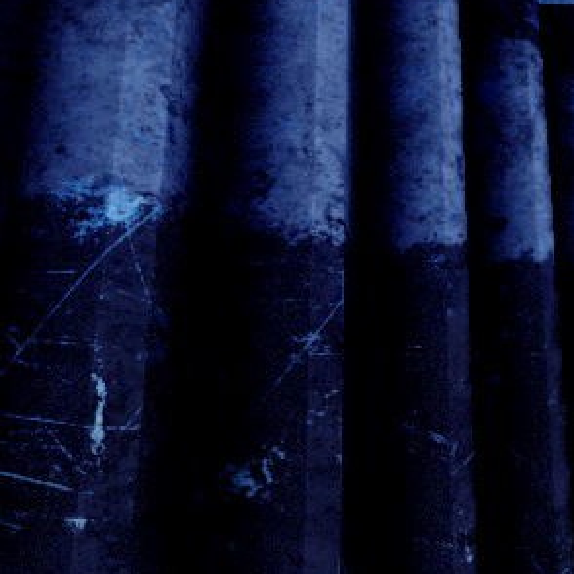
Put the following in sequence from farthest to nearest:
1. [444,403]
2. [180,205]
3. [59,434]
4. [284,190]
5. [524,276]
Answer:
[524,276] > [444,403] > [284,190] > [180,205] > [59,434]

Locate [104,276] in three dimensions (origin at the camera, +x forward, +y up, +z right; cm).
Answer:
(135, 3, -35)

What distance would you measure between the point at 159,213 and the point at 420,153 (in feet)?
2.96

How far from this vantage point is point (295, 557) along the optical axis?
5.13 feet

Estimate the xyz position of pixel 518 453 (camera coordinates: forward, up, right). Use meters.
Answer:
(2.12, -0.56, 0.79)

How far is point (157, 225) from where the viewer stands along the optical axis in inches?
55.5

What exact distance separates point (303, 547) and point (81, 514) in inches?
20.3

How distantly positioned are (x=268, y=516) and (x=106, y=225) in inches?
30.1

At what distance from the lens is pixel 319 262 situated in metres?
1.63

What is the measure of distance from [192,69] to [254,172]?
0.99 feet

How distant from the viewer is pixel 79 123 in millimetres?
1384

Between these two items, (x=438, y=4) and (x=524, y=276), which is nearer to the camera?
(x=438, y=4)

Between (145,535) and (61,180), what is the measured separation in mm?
737

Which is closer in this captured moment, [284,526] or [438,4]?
[284,526]

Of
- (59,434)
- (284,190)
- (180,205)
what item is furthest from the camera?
(284,190)

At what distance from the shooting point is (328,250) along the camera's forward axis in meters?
1.65

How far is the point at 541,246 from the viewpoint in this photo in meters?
2.17

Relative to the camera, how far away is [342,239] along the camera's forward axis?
1.67 meters

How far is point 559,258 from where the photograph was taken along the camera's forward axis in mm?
2458

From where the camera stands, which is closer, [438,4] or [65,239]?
[65,239]

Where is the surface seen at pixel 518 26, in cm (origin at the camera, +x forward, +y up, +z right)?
(223, 103, 91)

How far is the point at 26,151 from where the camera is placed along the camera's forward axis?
1.40 m

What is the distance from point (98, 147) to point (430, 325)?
41.2 inches
